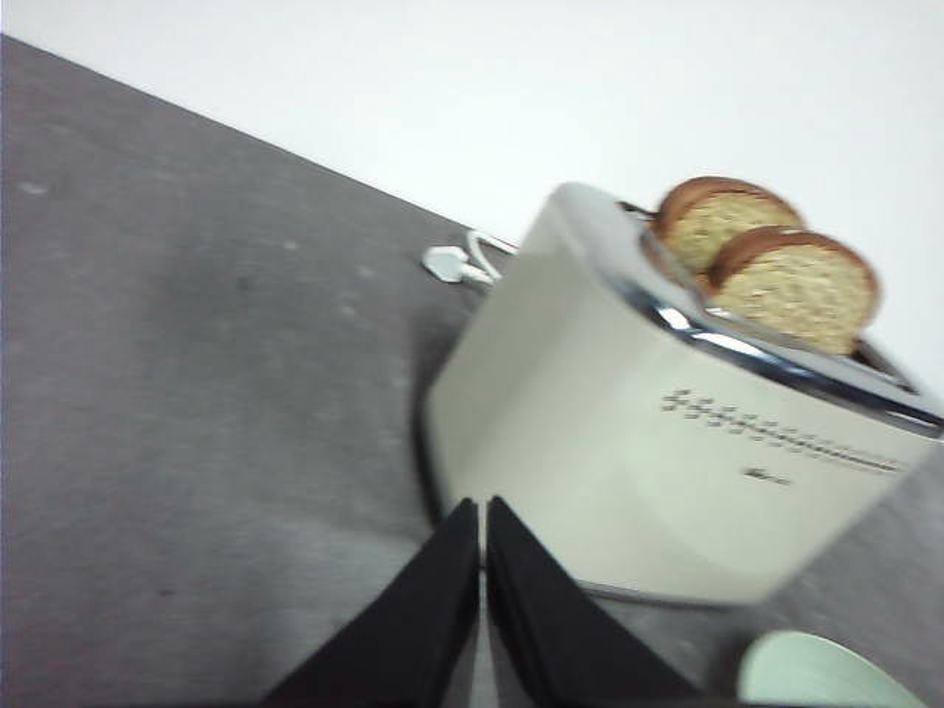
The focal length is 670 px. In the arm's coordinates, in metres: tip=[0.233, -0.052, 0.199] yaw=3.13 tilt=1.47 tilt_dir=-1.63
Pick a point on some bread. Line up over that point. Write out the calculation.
Bread: at (797, 288)
Going straight down, the gripper lands: below the image
Error right in the image ≈ 0.157 m
Error up in the image ≈ 0.219 m
Image right, in the arm's axes = (cos(yaw), sin(yaw)) = (cos(3.13), sin(3.13)) = (-1.000, 0.012)
Image up, in the arm's axes = (-sin(yaw), cos(yaw)) = (-0.012, -1.000)
Move = error right × image right + error up × image up = 0.157 × (-1.000, 0.012) + 0.219 × (-0.012, -1.000) = (-0.160, -0.217) m
Target = tip + move = (0.233, -0.052) + (-0.160, -0.217) = (0.073, -0.269) m
Distance to move = √((-0.160)² + (-0.217)²) = 0.270 m
Lined up before moving (within 0.02 m)? 0.270 ≥ 0.02, so no
